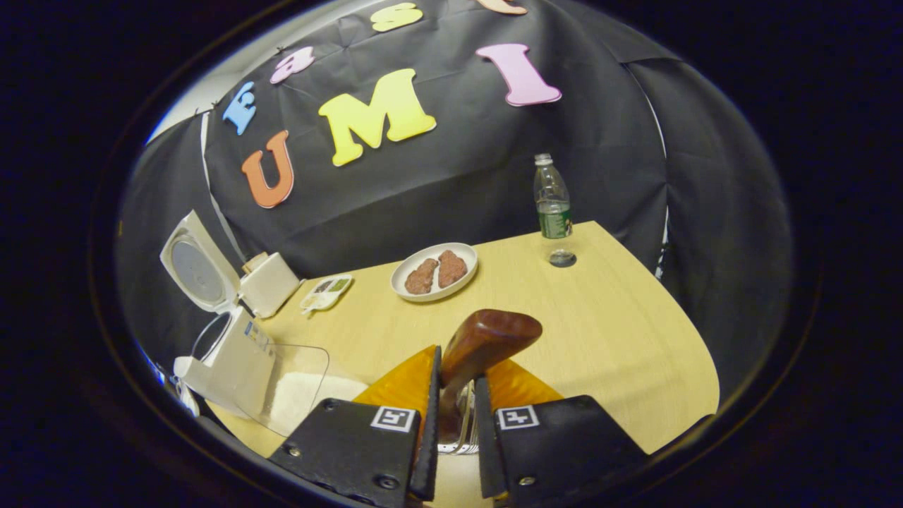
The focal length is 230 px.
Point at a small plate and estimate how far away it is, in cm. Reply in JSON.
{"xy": [462, 249], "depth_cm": 52.3}
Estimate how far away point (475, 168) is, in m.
0.563
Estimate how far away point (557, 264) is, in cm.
38.6
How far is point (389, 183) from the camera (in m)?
0.609
